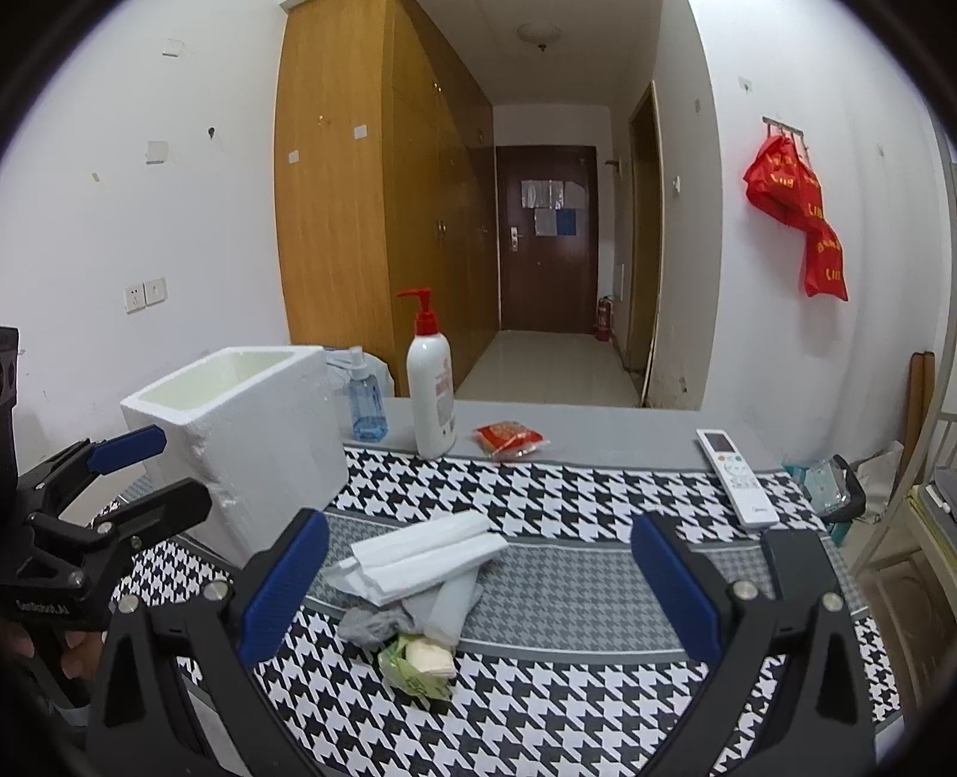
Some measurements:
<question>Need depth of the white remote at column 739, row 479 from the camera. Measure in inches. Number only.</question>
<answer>13.0</answer>
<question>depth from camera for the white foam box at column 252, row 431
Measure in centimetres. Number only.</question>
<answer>25.4</answer>
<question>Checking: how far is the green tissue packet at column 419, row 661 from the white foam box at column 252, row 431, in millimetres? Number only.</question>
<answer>212</answer>
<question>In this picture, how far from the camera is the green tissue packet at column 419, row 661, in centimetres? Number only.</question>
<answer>17.1</answer>
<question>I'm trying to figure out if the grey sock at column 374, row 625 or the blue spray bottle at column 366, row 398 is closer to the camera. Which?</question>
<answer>grey sock</answer>
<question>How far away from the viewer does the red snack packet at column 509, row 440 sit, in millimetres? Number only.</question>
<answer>429</answer>
